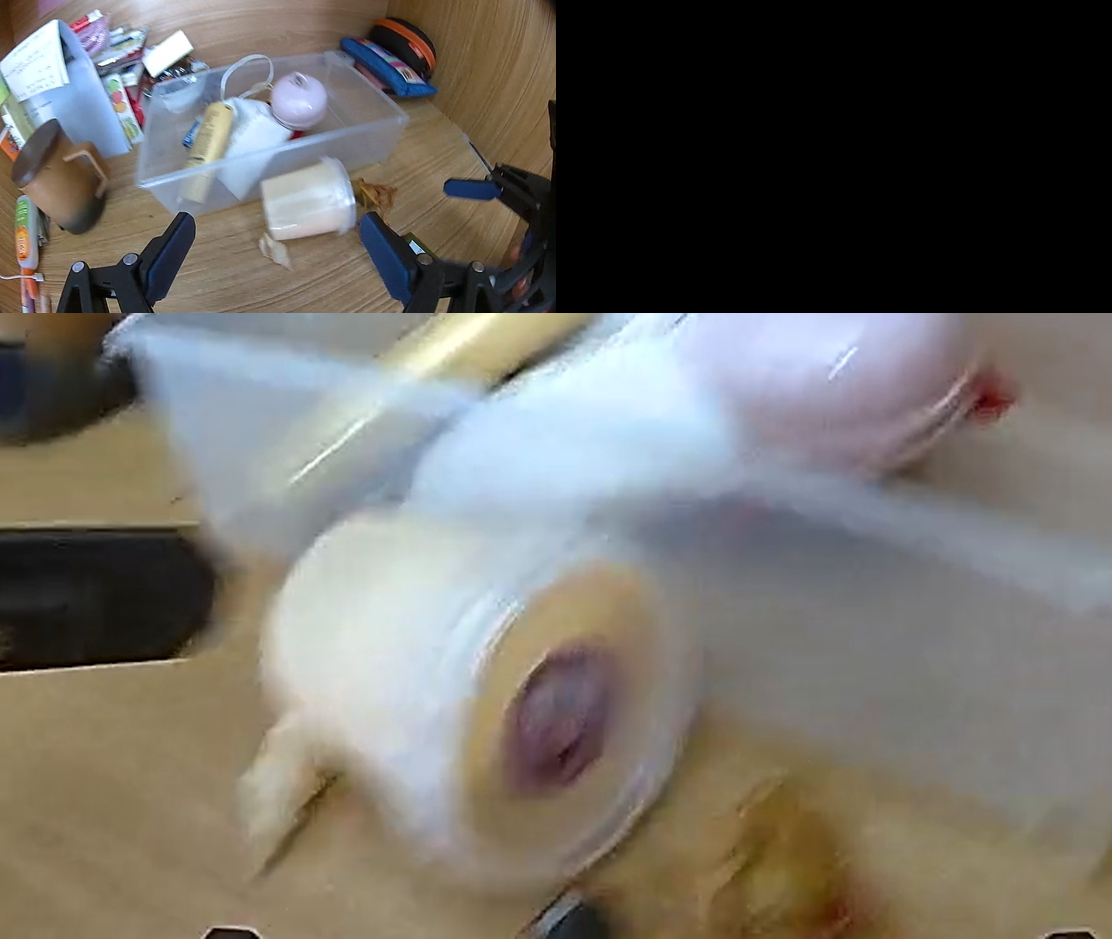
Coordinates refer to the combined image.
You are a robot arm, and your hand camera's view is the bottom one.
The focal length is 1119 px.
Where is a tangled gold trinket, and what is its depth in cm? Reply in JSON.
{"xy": [771, 931], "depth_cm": 19.6}
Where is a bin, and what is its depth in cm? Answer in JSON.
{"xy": [987, 640], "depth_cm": 18.4}
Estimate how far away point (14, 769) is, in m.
0.254
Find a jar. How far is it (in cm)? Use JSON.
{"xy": [482, 696], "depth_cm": 18.4}
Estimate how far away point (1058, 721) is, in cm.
18.9
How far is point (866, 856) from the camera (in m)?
0.222
